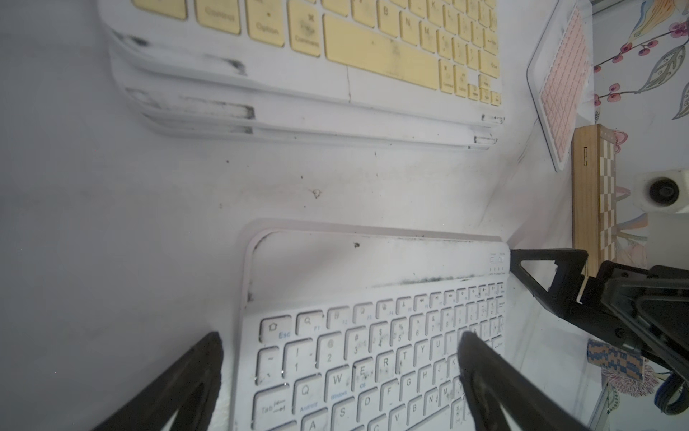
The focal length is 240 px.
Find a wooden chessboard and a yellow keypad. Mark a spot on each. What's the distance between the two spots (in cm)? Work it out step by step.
Wooden chessboard: at (594, 237), depth ≈ 35.3 cm
Yellow keypad: at (273, 32), depth ≈ 9.2 cm
Offset across the image ≈ 41.0 cm
Depth offset = 35.3 − 9.2 = 26.1 cm
Distance = √(offset across the image² + depth offset²) = √(41.0² + 26.1²) = 48.6 cm
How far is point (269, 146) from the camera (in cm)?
10.8
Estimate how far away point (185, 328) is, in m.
0.09
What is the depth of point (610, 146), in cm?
39.1
